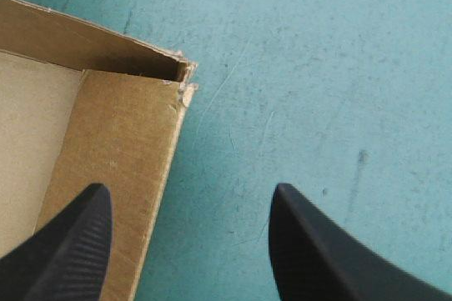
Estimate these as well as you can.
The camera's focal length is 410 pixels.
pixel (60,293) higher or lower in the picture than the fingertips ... lower
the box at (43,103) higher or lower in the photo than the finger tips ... higher
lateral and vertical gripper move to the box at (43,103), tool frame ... left 0.102 meters, then down 0.030 meters
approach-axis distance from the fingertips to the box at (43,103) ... 0.172 meters
